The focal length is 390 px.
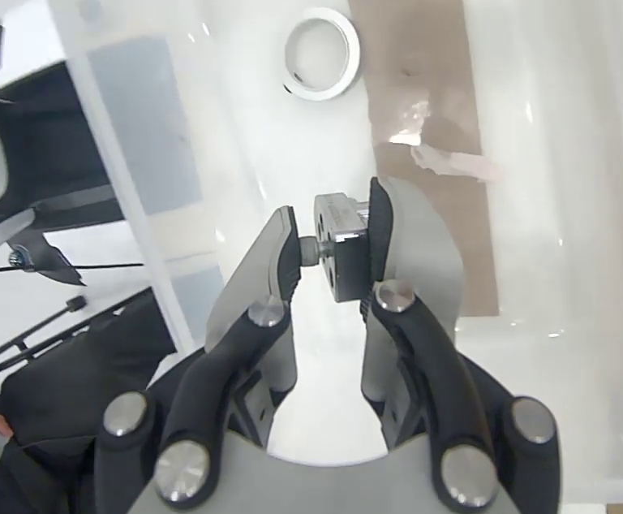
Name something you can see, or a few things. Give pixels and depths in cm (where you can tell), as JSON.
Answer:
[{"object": "white ring", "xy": [320, 52]}, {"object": "brown cardboard strip", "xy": [419, 66], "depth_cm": 19.5}]

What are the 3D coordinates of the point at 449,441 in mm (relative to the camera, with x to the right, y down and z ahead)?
(23, 29, 66)

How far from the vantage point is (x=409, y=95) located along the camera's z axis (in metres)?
0.202

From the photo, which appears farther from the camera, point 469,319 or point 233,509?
point 469,319

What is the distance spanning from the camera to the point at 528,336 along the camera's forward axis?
9.09 inches

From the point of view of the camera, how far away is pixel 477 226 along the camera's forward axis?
21.6 cm

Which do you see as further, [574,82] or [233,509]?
[574,82]

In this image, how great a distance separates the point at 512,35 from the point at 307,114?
0.113 metres

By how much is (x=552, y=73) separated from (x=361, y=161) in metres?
0.105

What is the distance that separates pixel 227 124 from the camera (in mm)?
242

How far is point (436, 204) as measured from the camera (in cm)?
21.9

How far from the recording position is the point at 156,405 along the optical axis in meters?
0.078

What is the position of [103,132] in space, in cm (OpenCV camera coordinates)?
(-8.8, -5.3, 16.1)

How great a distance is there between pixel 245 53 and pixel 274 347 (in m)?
0.198

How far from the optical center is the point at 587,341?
21.9 centimetres

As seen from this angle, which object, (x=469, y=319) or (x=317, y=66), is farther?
(x=469, y=319)

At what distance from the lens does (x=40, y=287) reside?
1.471m

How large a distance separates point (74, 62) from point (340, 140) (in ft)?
0.454
